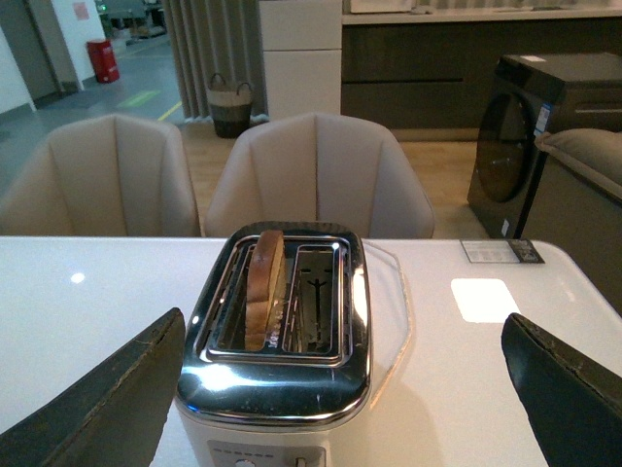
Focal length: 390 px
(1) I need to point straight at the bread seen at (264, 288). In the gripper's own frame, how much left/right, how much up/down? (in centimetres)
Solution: Go 4.7 cm left and 12.7 cm down.
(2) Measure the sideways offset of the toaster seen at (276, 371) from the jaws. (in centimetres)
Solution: 3.4 cm left, more or less.
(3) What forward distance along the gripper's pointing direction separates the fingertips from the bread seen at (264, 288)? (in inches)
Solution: Approximately 7.1 in.
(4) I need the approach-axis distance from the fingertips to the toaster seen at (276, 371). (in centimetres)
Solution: Looks like 12.0 cm.
